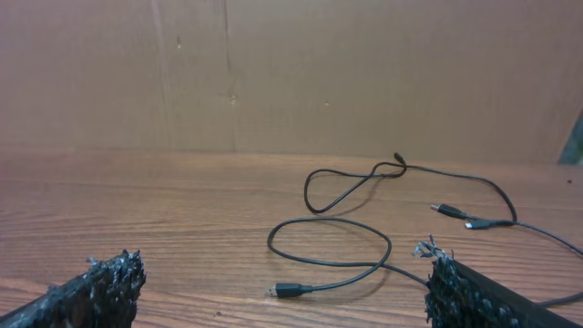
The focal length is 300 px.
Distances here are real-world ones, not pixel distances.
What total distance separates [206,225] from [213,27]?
373 millimetres

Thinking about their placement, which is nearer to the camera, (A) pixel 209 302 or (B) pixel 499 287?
(B) pixel 499 287

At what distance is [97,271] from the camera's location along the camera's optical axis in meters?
0.076

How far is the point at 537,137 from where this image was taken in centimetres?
57.8

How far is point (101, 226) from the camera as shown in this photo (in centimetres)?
41.6

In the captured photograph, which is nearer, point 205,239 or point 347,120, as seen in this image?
point 205,239

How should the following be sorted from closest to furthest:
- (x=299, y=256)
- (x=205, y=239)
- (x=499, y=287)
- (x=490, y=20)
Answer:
1. (x=499, y=287)
2. (x=299, y=256)
3. (x=205, y=239)
4. (x=490, y=20)

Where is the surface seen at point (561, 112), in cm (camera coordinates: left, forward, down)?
(-51.8, 55.6, -9.5)

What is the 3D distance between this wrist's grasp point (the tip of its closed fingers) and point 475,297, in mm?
52

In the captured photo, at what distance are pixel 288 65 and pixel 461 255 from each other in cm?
42.6

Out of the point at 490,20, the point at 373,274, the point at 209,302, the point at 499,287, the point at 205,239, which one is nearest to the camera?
the point at 499,287

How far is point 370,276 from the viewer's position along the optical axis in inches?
13.02

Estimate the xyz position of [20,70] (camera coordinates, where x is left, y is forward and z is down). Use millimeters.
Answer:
(576, 629, -198)

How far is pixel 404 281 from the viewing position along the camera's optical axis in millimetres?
324

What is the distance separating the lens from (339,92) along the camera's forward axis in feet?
1.912

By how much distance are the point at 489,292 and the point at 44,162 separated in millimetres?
784

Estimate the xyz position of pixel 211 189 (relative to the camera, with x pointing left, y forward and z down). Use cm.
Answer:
(13.3, 51.1, 4.5)

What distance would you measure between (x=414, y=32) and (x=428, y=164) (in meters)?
0.253

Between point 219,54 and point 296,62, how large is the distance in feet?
0.500

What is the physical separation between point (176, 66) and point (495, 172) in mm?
656

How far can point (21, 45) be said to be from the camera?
0.605 m

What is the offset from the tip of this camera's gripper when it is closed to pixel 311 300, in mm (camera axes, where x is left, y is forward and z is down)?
(-24, 208, 106)

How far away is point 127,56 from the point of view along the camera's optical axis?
594 millimetres

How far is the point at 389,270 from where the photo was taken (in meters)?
0.339

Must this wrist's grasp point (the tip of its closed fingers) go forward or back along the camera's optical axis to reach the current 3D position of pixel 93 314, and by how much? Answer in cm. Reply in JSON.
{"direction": "back", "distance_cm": 2.1}

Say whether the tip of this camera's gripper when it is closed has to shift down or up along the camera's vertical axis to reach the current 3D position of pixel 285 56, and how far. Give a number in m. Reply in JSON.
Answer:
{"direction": "up", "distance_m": 0.238}

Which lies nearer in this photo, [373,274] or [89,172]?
[373,274]
